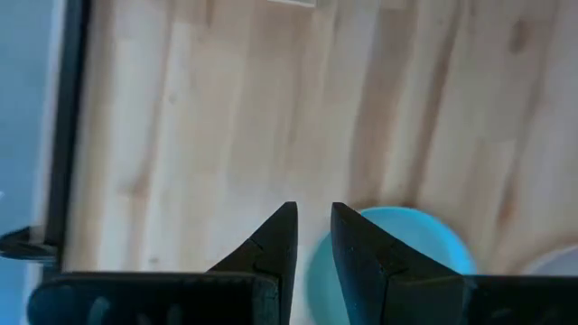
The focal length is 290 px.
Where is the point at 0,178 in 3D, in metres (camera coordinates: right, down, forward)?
(-0.356, 0.016, 0.355)

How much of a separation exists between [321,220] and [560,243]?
266 millimetres

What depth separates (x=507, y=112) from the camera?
1.028ft

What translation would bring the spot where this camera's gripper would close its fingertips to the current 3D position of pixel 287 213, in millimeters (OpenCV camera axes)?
(-11, -4, -16)

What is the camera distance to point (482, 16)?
30.7 cm

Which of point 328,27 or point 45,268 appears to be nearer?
point 328,27

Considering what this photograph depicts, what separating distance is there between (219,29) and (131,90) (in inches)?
4.93

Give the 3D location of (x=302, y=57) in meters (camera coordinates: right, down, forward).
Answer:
(0.013, -0.119, 0.323)

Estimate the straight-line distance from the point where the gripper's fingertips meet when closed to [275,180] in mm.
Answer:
230

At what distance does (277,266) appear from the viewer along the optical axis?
6.0 cm

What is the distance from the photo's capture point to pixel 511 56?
0.308 m

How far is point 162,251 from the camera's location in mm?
355

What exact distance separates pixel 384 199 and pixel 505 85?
178mm

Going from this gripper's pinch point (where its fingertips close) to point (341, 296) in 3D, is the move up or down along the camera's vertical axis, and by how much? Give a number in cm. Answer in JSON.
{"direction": "down", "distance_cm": 13.5}

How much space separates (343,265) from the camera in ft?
0.284

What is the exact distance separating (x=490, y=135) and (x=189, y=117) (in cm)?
33.8

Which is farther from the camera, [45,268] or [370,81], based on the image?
[45,268]

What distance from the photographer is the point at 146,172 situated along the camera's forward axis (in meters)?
0.347

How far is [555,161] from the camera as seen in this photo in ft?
1.030

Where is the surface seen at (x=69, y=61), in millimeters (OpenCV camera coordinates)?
(-253, -118, 330)

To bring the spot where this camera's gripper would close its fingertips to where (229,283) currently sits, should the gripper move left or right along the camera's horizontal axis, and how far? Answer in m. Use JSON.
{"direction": "left", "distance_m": 0.017}

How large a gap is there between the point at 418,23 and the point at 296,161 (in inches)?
7.84

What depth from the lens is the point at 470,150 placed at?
0.320m

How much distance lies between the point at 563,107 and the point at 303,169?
0.934 ft
